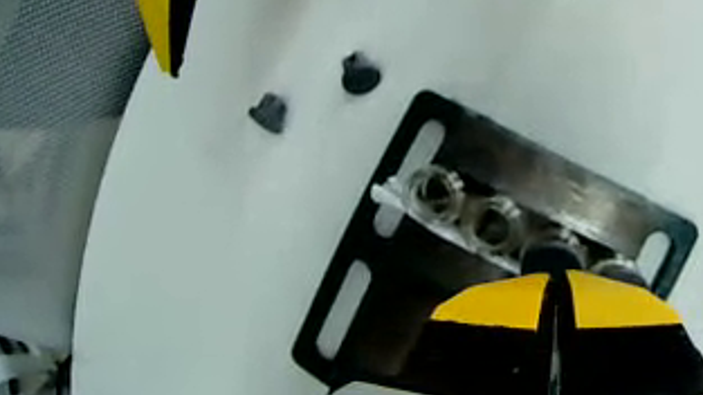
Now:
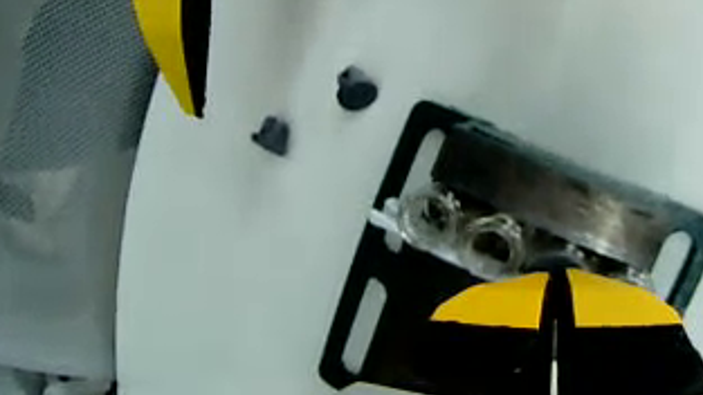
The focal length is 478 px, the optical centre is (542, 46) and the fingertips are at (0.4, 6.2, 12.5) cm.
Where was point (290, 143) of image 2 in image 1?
[287, 121]
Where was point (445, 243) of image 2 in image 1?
[444, 223]
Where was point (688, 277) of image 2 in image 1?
[667, 273]
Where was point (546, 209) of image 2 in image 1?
[544, 194]
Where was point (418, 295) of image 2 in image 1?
[407, 282]
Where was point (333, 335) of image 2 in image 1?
[310, 317]
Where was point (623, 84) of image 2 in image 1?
[614, 88]
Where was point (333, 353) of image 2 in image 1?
[308, 336]
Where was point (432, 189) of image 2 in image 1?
[433, 169]
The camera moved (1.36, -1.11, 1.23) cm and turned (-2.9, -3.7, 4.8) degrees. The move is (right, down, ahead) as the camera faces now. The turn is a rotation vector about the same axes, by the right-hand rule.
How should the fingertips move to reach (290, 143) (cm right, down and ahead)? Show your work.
Same point in image 1: (287, 121)
Lens distortion: large, but it has little effect on this depth
Corrected for the turn = (287, 121) rotated by (2.9, 3.7, -4.8) degrees = (333, 113)
Disparity in x = 333 - 290 = 43 px
Pixels from centre = 333 - 542 = -209 px
Depth = (focal length * move right - pixels from centre * move ahead) / disparity = (478 * 1.36 - (-209) * 1.23) / 43 = (650.08 - (-257.07)) / 43 = 907.15 / 43 = 21.1 cm
Right of the camera ≈ -12.6 cm
Down from the camera ≈ 4.8 cm
From the fingertips = (right, down, depth) - fingertips = (-12.6, 4.8, 21.1) - (0.4, 6.2, 12.5) = (-13.0, -1.4, 8.6) cm
Between the fingers? no
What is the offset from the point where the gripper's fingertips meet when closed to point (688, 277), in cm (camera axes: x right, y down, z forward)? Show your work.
Same point in image 1: (667, 273)
Lens distortion: too large to triangulate
Depth by eye ≈ 17.1 cm
Right of the camera ≈ 5.9 cm
Down from the camera ≈ 9.3 cm
From the fingertips = (right, down, depth) - fingertips = (5.9, 9.3, 17.1) - (0.4, 6.2, 12.5) = (5.5, 3.1, 4.6) cm
Between the fingers? no
